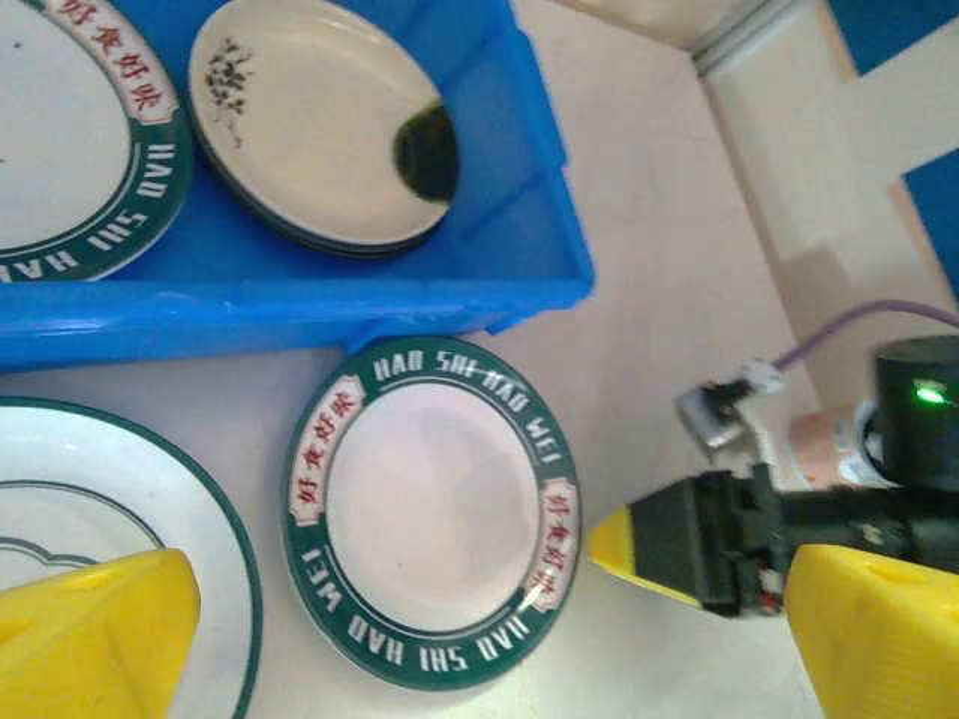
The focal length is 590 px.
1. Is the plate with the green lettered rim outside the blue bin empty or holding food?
Empty
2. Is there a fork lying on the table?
No, there is no fork in view.
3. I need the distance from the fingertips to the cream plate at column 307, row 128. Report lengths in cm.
29.7 cm
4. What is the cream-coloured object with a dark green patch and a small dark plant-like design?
It is a shallow dish.
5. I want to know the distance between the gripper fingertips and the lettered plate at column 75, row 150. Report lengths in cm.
27.7 cm
